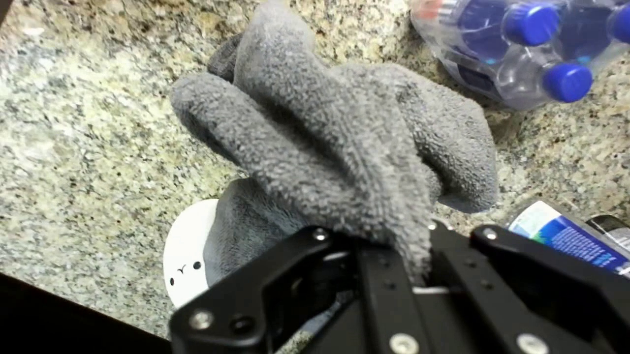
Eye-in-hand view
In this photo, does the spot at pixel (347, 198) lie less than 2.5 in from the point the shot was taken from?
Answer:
no
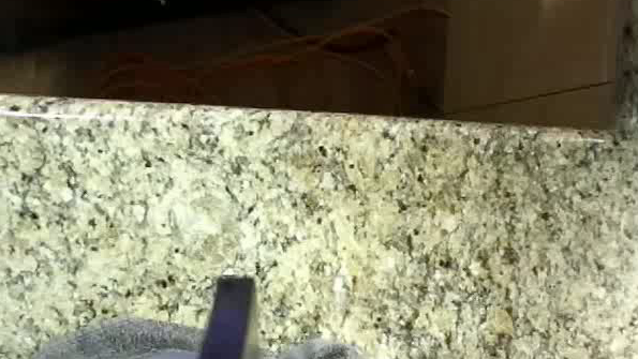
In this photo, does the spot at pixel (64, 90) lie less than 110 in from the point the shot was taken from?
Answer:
yes
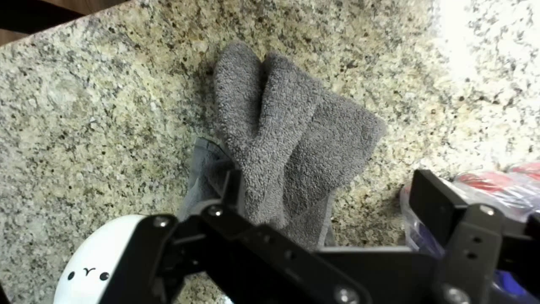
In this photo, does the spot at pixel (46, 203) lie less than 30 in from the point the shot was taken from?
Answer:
yes
